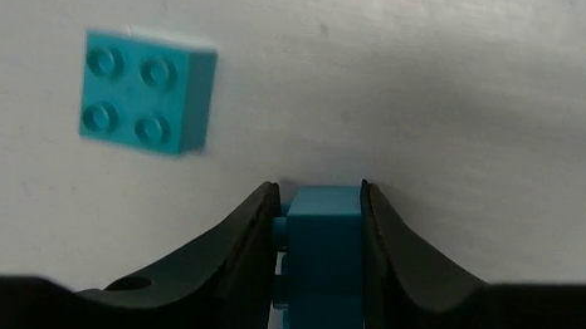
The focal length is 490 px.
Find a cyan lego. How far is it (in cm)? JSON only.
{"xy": [146, 96], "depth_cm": 13.6}
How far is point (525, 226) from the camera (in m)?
0.145
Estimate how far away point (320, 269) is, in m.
0.121
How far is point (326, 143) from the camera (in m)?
0.149
